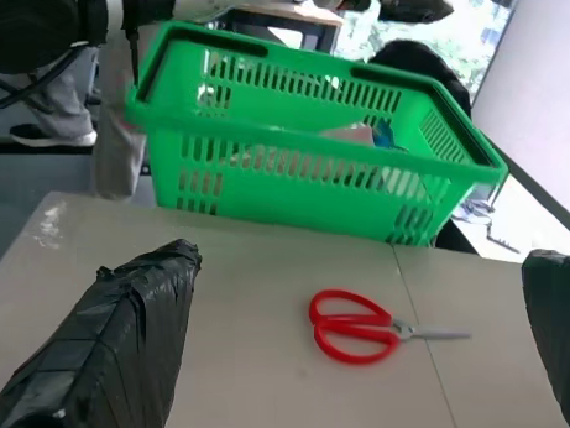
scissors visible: Y
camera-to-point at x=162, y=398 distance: 80 millimeters
